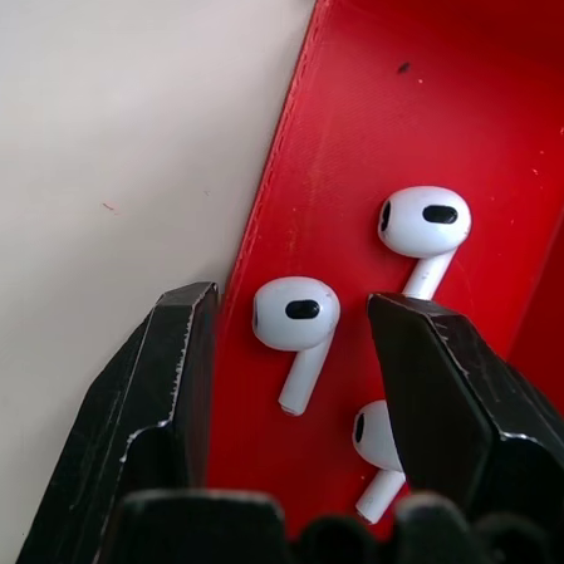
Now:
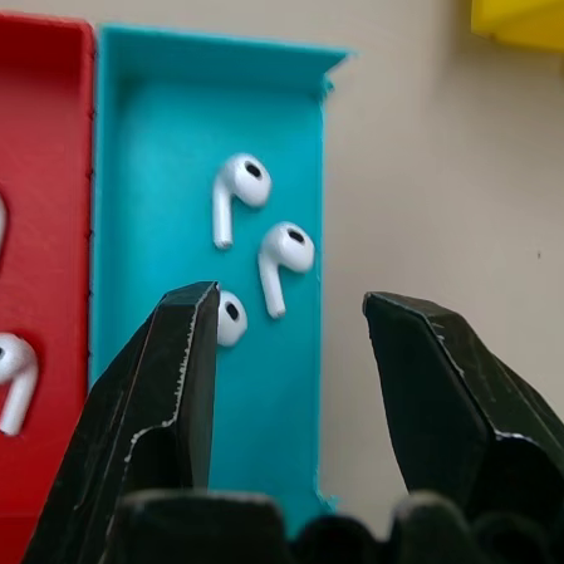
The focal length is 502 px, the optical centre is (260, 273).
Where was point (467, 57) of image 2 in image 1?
out of view
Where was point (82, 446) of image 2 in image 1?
on the gripper
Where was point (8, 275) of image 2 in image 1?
hidden
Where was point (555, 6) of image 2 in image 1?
out of view
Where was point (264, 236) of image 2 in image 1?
out of view
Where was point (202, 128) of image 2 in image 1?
out of view
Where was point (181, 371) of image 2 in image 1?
on the gripper
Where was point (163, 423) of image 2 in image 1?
on the gripper
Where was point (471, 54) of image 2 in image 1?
out of view
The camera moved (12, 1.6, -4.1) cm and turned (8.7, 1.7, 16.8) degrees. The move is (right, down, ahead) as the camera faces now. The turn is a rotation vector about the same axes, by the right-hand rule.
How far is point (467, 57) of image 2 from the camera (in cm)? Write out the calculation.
Same point in image 1: out of view, so can't triangulate
Estimated depth ≈ 19.2 cm
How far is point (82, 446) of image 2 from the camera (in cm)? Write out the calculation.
Same point in image 1: it moves with the camera, so can't triangulate
Estimated depth ≈ 6.1 cm
